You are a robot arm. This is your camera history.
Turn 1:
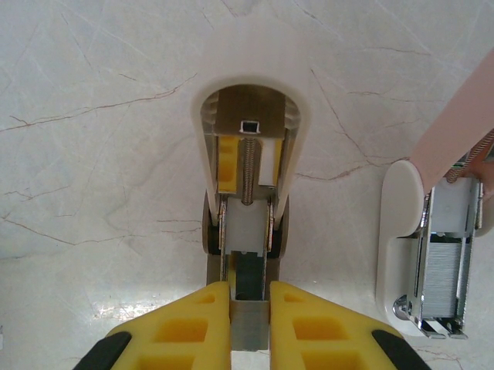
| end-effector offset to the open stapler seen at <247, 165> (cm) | left: 0.0 / up: 4.3 / forward: 0.3 |
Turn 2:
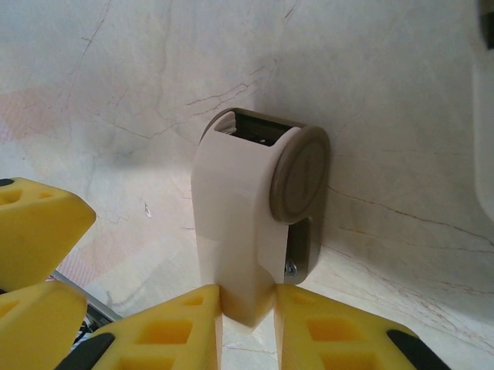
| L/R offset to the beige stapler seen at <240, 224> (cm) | left: 0.2 |
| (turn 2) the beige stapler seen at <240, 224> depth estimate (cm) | 7.2 |
